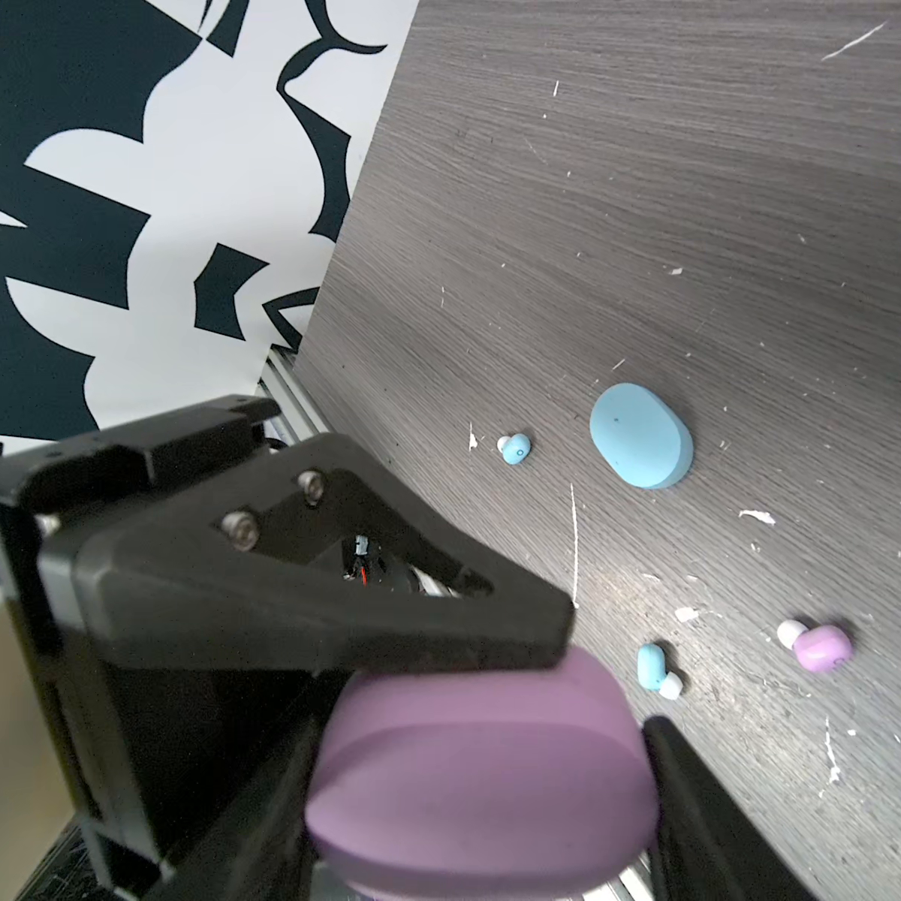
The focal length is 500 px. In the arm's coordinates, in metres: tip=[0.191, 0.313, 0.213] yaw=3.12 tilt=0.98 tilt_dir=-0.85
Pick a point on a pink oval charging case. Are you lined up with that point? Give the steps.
Pink oval charging case: pixel (478, 787)
Where the gripper would land if lowered straight down: (490, 742)
Offset right in the picture ≈ 0.010 m (measured parallel to the ground, though from here the point appears left of the landing spot)
Offset up in the picture ≈ -0.001 m
Picture right, in the arm's axes = (cos(yaw), sin(yaw)) = (cos(3.12), sin(3.12)) = (-1.000, 0.022)
Picture up, in the arm's axes = (-sin(yaw), cos(yaw)) = (-0.022, -1.000)
Move = offset right × picture right + offset up × picture up = 0.010 × (-1.000, 0.022) + (-0.001) × (-0.022, -1.000) = (-0.010, 0.001) m
Target = tip + move = (0.191, 0.313) + (-0.010, 0.001) = (0.181, 0.314) m
Distance to move = √((-0.010)² + 0.001²) = 0.010 m
Lined up (within 0.02 m)? 0.010 < 0.02, so yes
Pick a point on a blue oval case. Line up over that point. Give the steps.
Blue oval case: pixel (640, 436)
Where the gripper would land if lowered straight down: (490, 742)
Offset right in the picture ≈ -0.057 m (measured parallel to the ground, though from here the point appears right of the landing spot)
Offset up in the picture ≈ 0.094 m
Picture right, in the arm's axes = (cos(yaw), sin(yaw)) = (cos(3.12), sin(3.12)) = (-1.000, 0.022)
Picture up, in the arm's axes = (-sin(yaw), cos(yaw)) = (-0.022, -1.000)
Move = offset right × picture right + offset up × picture up = -0.057 × (-1.000, 0.022) + 0.094 × (-0.022, -1.000) = (0.055, -0.095) m
Target = tip + move = (0.191, 0.313) + (0.055, -0.095) = (0.246, 0.218) m
Distance to move = √(0.055² + (-0.095)²) = 0.110 m
Lined up before the move (within 0.02 m)? 0.110 ≥ 0.02, so no
